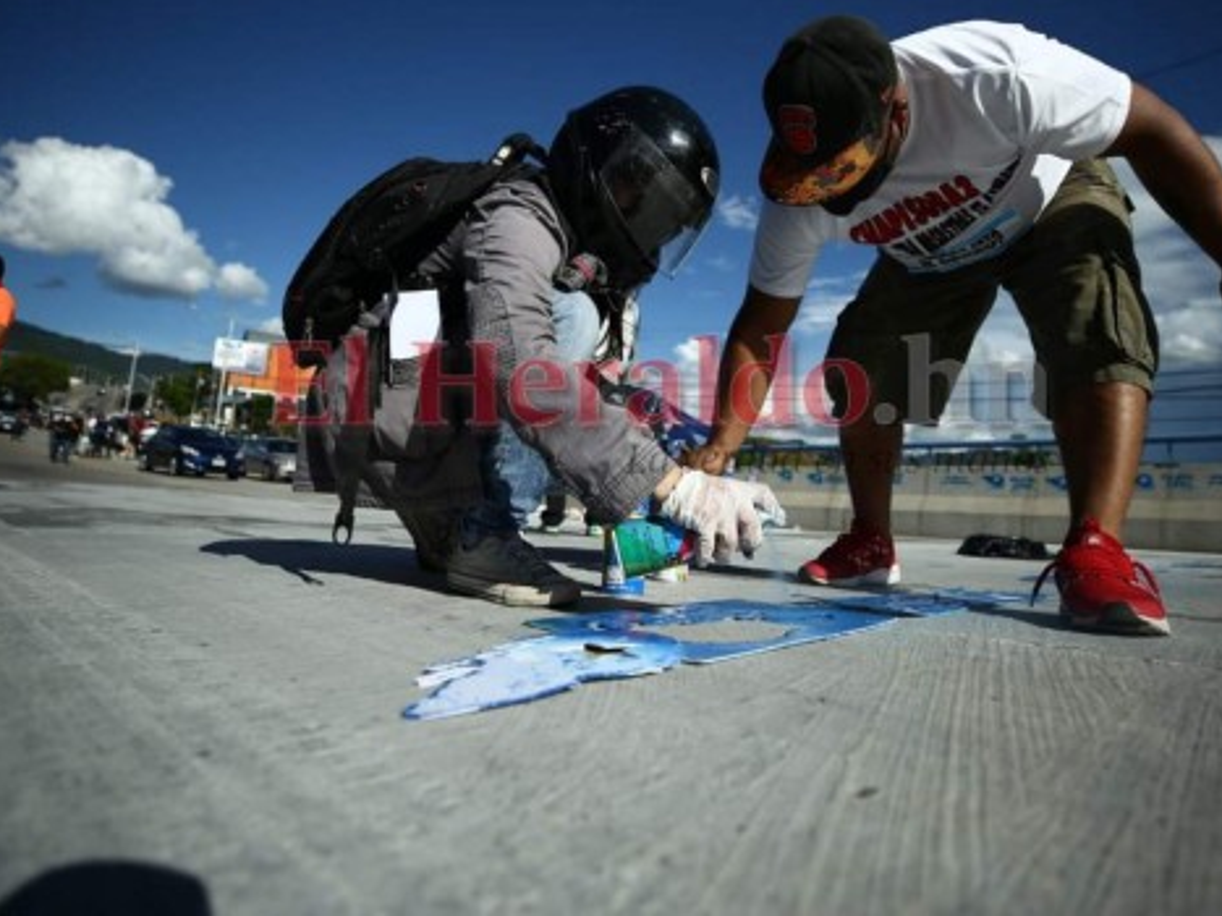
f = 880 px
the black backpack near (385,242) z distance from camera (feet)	4.6
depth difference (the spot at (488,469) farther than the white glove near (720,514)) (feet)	1.2
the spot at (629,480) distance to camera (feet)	3.6
